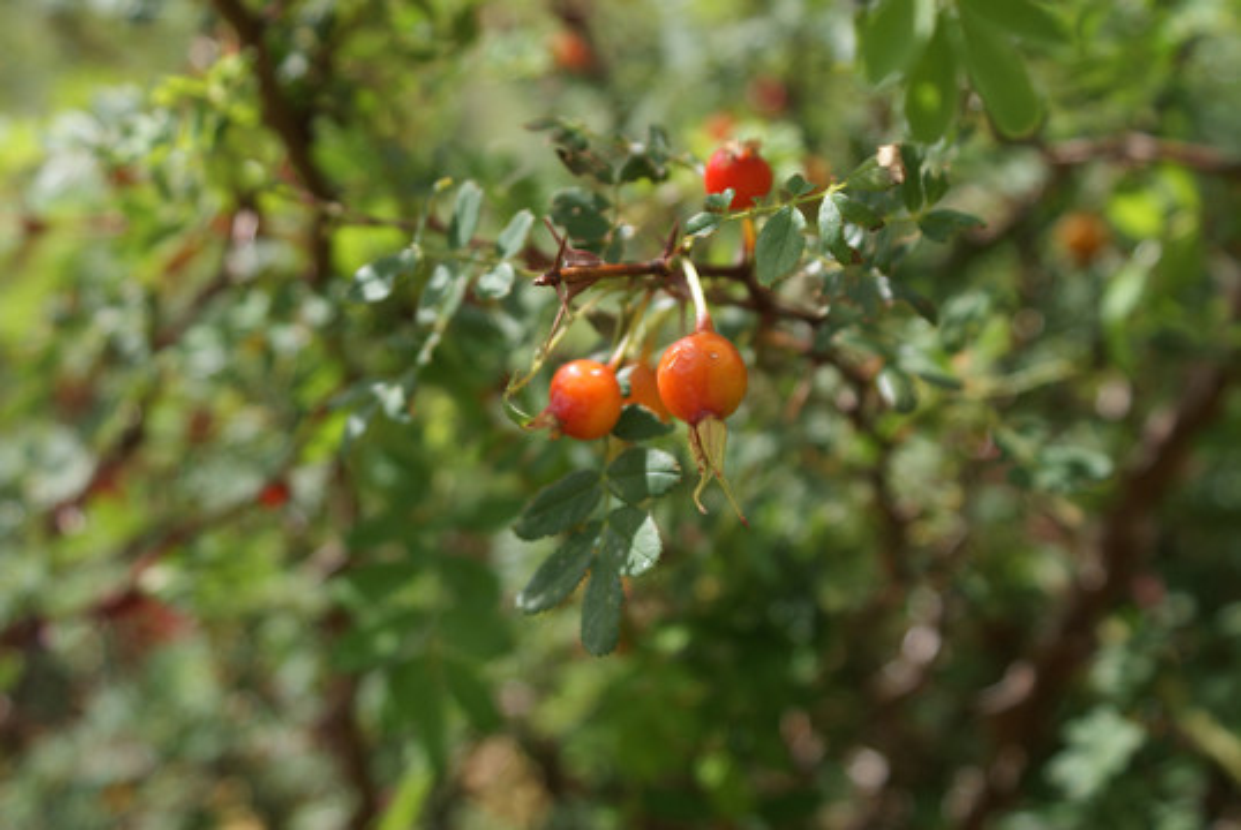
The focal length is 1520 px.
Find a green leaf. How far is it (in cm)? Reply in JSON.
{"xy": [999, 77], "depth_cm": 21.6}
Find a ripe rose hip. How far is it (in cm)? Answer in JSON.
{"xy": [702, 376], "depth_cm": 19.3}
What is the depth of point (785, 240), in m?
0.197
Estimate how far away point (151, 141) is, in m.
0.261
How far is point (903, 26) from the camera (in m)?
0.212
